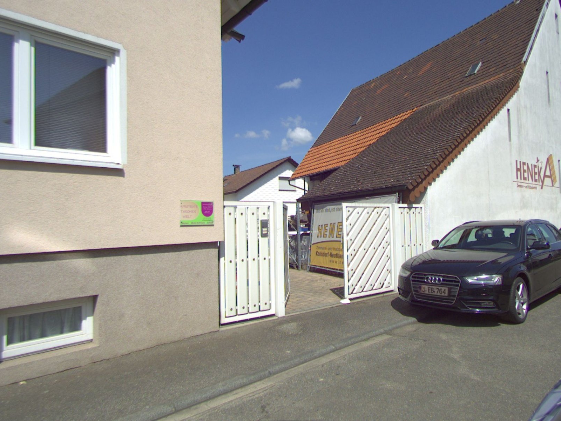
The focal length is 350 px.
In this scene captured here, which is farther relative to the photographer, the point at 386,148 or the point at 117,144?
the point at 386,148

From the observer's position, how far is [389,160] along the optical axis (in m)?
9.57

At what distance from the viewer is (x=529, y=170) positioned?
11.1 metres

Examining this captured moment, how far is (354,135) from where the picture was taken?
728 inches

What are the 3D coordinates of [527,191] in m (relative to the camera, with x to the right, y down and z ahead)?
(7.98, -0.60, 10.97)

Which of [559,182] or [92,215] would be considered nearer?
[92,215]

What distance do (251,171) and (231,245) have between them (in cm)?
3064

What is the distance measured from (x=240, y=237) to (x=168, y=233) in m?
1.16

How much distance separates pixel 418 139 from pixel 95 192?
8.84 meters

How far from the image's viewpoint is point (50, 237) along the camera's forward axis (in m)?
3.70

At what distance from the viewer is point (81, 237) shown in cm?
387

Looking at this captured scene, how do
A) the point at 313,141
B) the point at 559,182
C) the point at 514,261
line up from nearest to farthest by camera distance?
the point at 514,261, the point at 559,182, the point at 313,141

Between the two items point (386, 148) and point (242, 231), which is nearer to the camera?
point (242, 231)

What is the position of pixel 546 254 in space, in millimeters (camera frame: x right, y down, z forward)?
(4417, 707, 5645)

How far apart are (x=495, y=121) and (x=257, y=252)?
8.22 metres

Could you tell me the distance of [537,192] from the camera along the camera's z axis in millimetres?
11452

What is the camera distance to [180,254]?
4624 millimetres

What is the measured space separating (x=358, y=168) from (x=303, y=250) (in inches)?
117

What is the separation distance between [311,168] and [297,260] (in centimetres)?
995

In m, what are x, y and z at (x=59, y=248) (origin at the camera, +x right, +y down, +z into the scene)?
(-2.32, 0.38, 3.75)

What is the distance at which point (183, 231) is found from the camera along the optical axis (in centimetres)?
462

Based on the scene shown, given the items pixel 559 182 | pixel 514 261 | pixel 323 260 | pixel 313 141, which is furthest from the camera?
pixel 313 141

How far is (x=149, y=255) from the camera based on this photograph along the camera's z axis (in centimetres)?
437
